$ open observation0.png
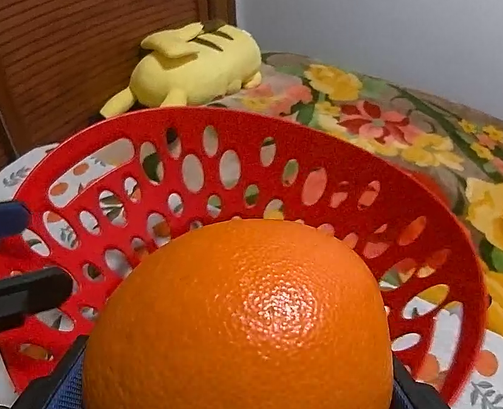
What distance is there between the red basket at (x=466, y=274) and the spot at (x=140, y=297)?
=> 14.0 cm.
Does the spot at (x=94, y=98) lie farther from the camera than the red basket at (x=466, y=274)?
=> Yes.
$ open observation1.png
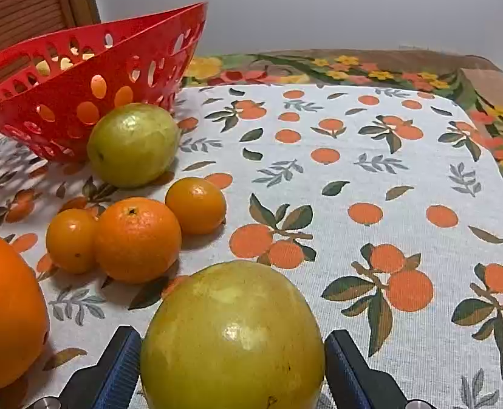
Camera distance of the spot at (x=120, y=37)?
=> 39.1 cm.
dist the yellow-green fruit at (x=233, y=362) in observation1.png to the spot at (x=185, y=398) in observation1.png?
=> 1.7 cm.
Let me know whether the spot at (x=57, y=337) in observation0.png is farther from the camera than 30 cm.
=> No.
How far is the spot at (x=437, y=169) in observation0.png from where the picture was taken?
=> 84.9 cm.
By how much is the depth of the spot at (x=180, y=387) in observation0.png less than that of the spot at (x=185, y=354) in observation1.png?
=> 2.5 cm.
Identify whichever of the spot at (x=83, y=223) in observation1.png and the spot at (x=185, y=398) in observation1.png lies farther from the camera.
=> The spot at (x=83, y=223) in observation1.png.
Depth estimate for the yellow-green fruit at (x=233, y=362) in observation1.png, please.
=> 9.1 cm.
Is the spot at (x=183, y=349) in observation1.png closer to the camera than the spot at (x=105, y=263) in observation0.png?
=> Yes.
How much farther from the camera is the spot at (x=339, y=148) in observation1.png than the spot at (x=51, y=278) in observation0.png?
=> 14.7 cm.
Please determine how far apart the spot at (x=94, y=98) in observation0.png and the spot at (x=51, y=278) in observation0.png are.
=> 86.5 cm.
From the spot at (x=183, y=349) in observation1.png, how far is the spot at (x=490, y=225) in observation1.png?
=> 19.8 cm.
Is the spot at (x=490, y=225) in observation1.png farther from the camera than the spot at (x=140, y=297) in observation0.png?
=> Yes.
